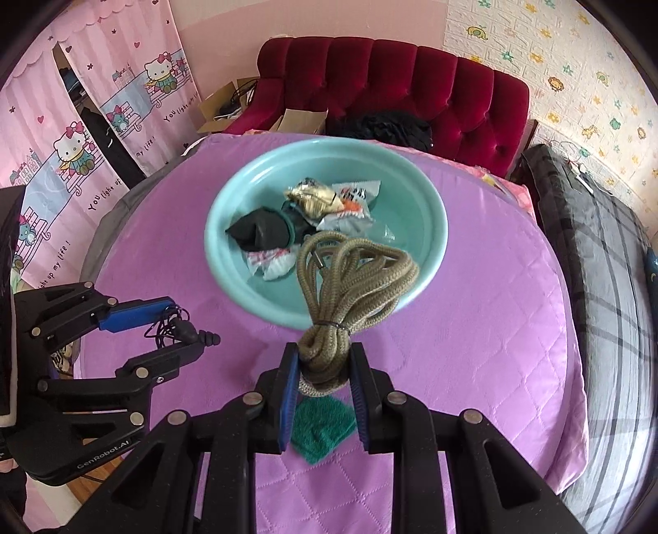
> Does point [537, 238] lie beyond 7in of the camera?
Yes.
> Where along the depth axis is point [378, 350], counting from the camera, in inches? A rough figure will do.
11in.
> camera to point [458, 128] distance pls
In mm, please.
802mm.
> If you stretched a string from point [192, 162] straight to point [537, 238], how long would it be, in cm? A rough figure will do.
69cm.
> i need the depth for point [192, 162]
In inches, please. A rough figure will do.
18in.
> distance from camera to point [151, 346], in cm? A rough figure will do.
30cm.
